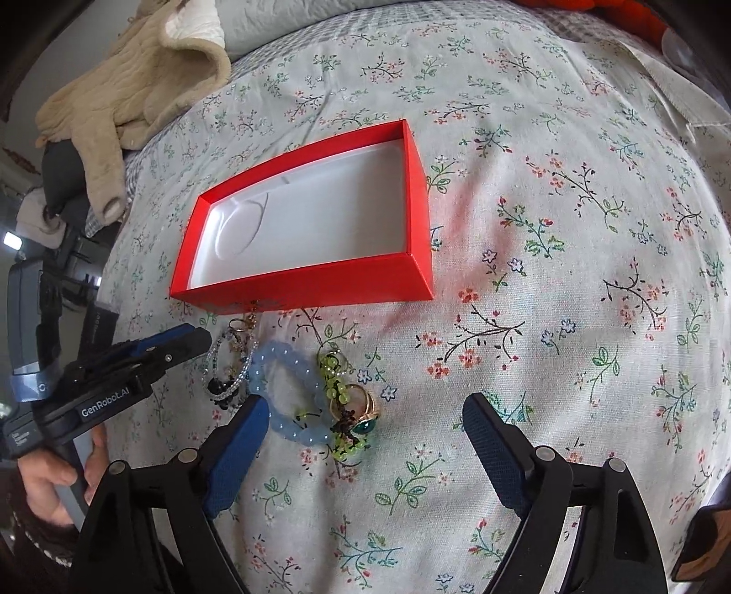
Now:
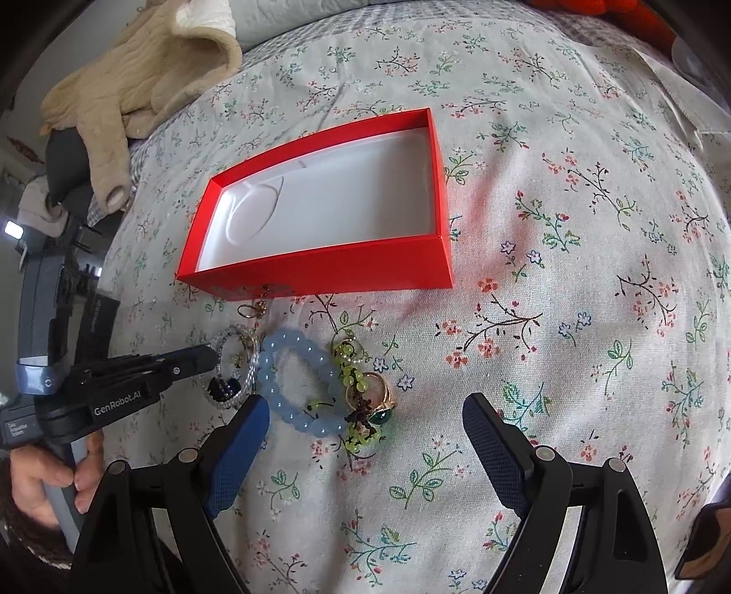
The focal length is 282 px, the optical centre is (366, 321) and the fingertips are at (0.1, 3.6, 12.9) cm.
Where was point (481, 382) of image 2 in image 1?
[461, 392]
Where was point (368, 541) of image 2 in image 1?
[356, 545]
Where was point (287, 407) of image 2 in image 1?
[277, 417]
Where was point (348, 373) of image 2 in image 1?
[331, 386]
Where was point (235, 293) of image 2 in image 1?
[226, 308]
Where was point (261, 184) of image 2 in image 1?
[247, 200]
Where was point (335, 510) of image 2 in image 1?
[325, 516]
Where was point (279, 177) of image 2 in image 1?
[264, 193]
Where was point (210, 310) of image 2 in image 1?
[204, 324]
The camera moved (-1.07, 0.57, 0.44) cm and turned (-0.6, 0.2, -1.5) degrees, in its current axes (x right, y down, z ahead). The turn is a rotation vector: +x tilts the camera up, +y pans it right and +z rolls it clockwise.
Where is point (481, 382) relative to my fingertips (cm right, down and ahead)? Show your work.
In image 1: (461, 392)
Lens distortion: too large to triangulate
Depth ~ 13.9 cm
Right of the camera ~ 6.1 cm
Down from the camera ~ 3.2 cm
From the fingertips = (right, down, depth) - fingertips = (6.1, 3.2, 13.9) - (0.1, 3.6, 12.9) = (6.0, -0.4, 1.0) cm
Would closing now pinch that exact spot? no
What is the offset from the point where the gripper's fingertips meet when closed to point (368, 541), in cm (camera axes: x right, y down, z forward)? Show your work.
In image 1: (356, 545)
Lens distortion: too large to triangulate
Depth ~ 12.4 cm
Right of the camera ~ 0.1 cm
Down from the camera ~ 12.4 cm
From the fingertips = (right, down, depth) - fingertips = (0.1, 12.4, 12.4) - (0.1, 3.6, 12.9) = (0.0, 8.8, -0.5) cm
Would closing now pinch that exact spot? no
